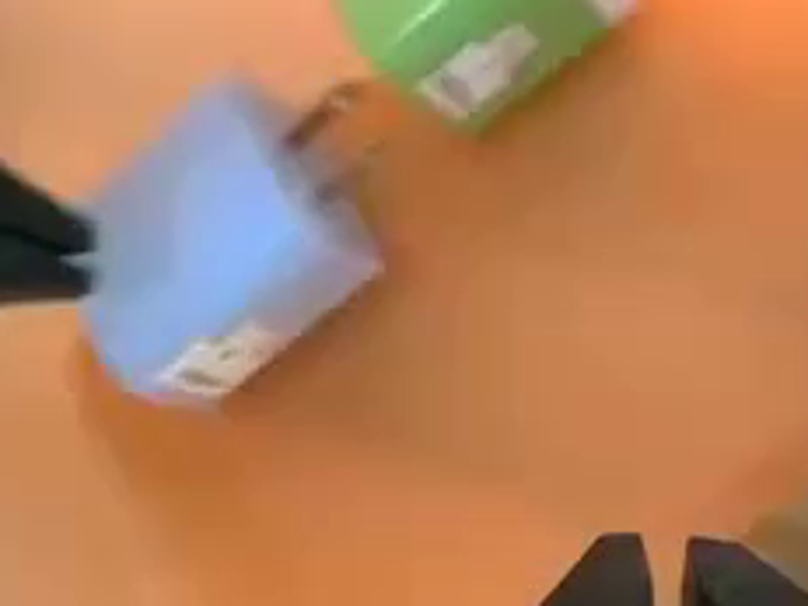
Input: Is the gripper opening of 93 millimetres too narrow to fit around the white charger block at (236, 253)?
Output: no
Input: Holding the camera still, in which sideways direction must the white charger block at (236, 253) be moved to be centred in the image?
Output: right
